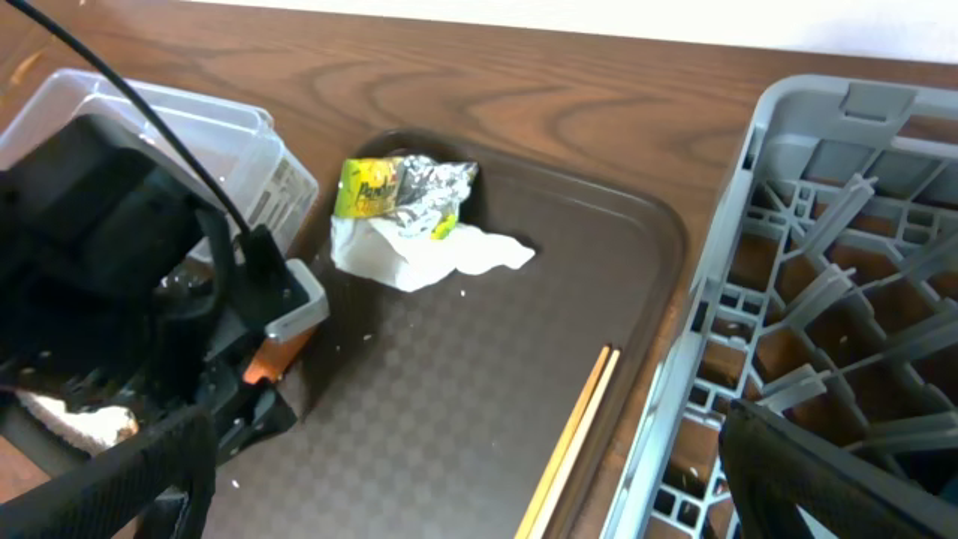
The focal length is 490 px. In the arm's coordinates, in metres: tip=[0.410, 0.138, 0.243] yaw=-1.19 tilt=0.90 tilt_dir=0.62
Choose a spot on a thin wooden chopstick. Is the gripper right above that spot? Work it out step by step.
Thin wooden chopstick: at (566, 434)
Spot straight below the gripper: (582, 477)
Error right in the picture ≈ -0.009 m
Error up in the picture ≈ 0.026 m
Picture right, in the arm's axes = (cos(yaw), sin(yaw)) = (cos(-1.19), sin(-1.19)) = (0.372, -0.928)
Picture up, in the arm's axes = (-sin(yaw), cos(yaw)) = (0.928, 0.372)
Move = error right × picture right + error up × picture up = -0.009 × (0.372, -0.928) + 0.026 × (0.928, 0.372) = (0.021, 0.018) m
Target = tip + move = (0.410, 0.138) + (0.021, 0.018) = (0.431, 0.156) m
Distance to move = √(0.021² + 0.018²) = 0.028 m
Lined up (within 0.02 m)? 0.028 ≥ 0.02, so no
